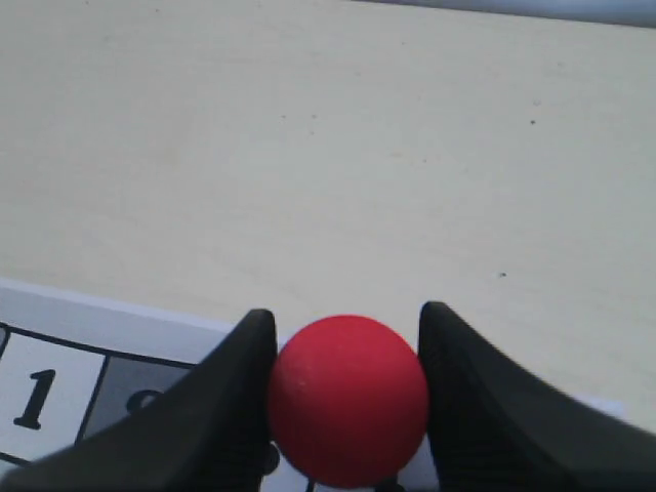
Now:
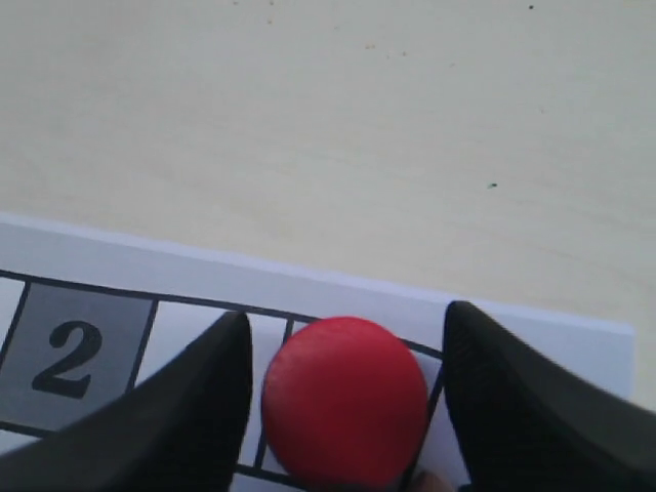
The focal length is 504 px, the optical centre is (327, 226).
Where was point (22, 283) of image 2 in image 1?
[102, 356]
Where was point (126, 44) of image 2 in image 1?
[186, 151]
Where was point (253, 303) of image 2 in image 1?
hidden
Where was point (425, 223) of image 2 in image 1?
hidden
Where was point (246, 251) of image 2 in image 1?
[287, 330]
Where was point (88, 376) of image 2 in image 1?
hidden
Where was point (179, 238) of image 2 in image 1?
[232, 318]
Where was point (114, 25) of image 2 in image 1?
[175, 134]
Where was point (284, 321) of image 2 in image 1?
hidden
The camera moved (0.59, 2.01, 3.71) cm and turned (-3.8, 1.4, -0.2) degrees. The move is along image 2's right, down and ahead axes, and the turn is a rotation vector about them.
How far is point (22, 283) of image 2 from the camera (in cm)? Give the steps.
Match in image 1: (102, 356)
Lens distortion: small
Corrected for the turn = (102, 356) rotated by (3.8, -1.4, 0.2) degrees = (90, 321)
Disparity in x = 90 - 22 = 68 px
Pixels from centre = 90 - 327 = -237 px
Depth = (focal length * move right - pixels from centre * move ahead) / disparity = (504 * 0.59 - (-237) * 3.71) / 68 = (297.36 - (-879.27)) / 68 = 1176.63 / 68 = 17.3 cm
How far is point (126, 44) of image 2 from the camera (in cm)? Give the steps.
Match in image 1: (186, 151)
Lens distortion: small
Corrected for the turn = (186, 151) rotated by (3.8, -1.4, 0.2) degrees = (171, 115)
Disparity in y = 115 - 44 = 71 px
Pixels from centre = 115 - 226 = -111 px
Depth = (focal length * move down - pixels from centre * move ahead) / disparity = (504 * 2.01 - (-111) * 3.71) / 71 = (1013.04 - (-411.81)) / 71 = 1424.85 / 71 = 20.1 cm
